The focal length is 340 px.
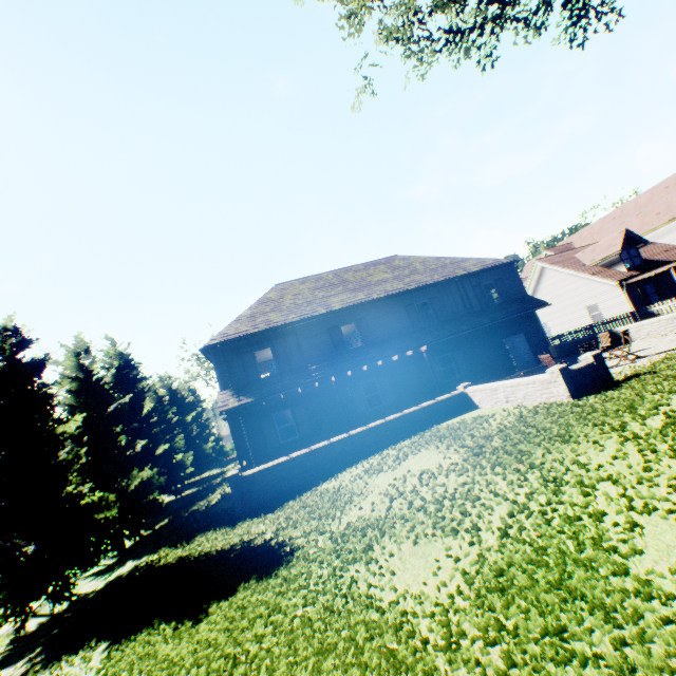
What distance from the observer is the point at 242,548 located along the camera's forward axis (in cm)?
934

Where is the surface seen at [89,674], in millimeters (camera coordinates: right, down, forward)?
(-5057, 6839, 6871)

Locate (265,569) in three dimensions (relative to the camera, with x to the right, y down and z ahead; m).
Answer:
(-1.56, 4.99, 7.28)

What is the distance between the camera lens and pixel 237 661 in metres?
4.60

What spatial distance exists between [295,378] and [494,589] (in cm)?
1437

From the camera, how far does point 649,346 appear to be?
546 inches

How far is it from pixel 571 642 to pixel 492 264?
74.4 ft

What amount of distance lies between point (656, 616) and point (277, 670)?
3988mm

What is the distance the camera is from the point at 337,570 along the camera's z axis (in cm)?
569

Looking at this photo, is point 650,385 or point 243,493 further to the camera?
point 243,493

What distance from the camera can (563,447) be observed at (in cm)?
661

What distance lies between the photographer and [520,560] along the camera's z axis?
3965 millimetres

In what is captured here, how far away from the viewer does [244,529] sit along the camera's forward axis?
10.7m

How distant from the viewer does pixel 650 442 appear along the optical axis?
17.6 feet

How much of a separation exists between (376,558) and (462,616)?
6.81 ft

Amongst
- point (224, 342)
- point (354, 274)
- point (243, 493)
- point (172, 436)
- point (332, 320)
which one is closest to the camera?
point (243, 493)

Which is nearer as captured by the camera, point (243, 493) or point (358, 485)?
point (358, 485)

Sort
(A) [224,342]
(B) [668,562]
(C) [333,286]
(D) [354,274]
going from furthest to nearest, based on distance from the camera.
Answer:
(D) [354,274] > (C) [333,286] > (A) [224,342] > (B) [668,562]

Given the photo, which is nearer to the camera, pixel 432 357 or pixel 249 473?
pixel 249 473

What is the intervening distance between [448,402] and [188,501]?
16175 millimetres

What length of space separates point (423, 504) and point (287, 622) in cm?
299

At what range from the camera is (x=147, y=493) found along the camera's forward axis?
17328mm

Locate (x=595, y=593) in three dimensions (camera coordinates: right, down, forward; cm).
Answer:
(239, 237, 313)
